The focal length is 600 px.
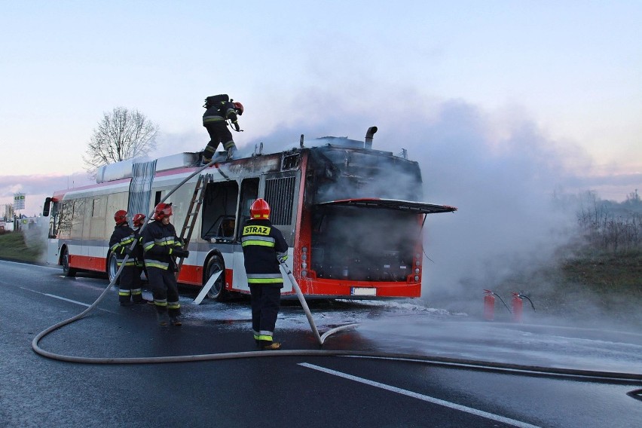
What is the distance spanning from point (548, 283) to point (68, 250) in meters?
14.0

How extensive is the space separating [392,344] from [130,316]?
479 centimetres

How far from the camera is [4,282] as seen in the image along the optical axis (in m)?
15.7

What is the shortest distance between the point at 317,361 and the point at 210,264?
638cm

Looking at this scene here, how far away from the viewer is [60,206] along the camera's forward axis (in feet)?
64.1

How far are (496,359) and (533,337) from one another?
198 cm

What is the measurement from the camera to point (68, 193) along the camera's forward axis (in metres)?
19.2

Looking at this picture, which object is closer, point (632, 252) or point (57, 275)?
point (632, 252)

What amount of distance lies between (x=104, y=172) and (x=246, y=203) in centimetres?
803

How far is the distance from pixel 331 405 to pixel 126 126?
4122 cm

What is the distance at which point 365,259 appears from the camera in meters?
10.9

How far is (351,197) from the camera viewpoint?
34.6ft

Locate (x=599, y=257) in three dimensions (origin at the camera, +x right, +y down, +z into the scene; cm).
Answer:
(672, 105, 1450)

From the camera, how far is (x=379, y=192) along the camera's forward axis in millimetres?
10906

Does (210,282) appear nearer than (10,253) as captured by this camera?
Yes

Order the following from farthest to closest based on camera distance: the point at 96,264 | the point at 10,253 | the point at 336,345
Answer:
the point at 10,253 > the point at 96,264 > the point at 336,345

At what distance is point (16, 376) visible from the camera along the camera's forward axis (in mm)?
5734

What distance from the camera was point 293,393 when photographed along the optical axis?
512cm

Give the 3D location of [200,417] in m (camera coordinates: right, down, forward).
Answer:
(-0.90, 1.52, 4.48)

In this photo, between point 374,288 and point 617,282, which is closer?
point 374,288

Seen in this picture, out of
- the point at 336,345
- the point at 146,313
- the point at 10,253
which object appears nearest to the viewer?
the point at 336,345

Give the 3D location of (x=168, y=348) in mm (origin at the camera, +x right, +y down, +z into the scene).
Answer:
(-1822, 1606, 7168)

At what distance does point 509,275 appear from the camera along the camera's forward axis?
14719mm
